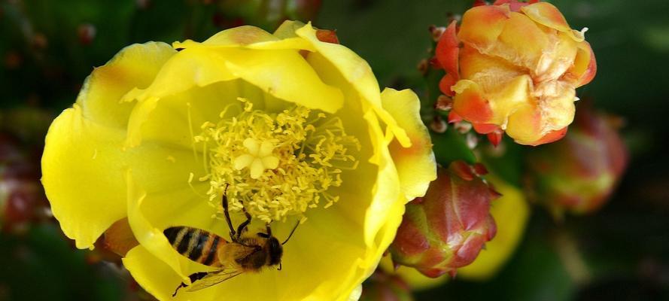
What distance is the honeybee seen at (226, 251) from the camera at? 163 millimetres.
